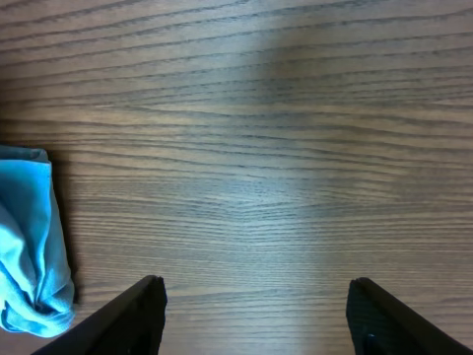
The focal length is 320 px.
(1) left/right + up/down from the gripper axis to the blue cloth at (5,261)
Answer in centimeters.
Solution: 17.4 left; 7.4 down
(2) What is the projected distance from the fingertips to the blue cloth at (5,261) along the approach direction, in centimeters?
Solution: 10.2
